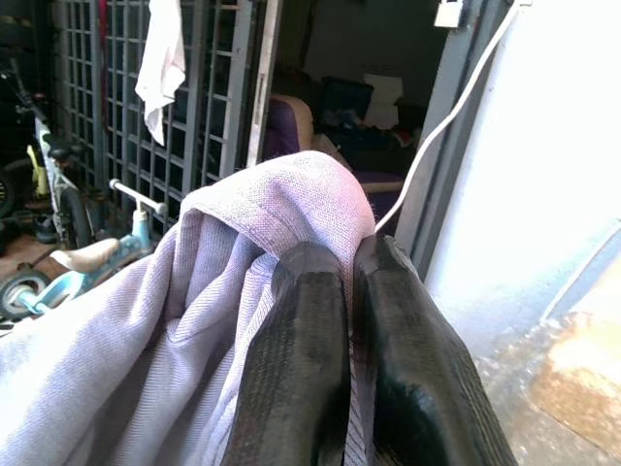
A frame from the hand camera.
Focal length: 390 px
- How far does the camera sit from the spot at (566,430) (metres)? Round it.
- 0.25 metres
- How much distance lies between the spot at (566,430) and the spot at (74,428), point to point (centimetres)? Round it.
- 28 centimetres
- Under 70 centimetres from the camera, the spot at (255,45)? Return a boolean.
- False
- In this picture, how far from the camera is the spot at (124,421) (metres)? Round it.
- 0.11 metres
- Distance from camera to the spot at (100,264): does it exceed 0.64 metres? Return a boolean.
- True
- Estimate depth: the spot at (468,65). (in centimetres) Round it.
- 75 centimetres
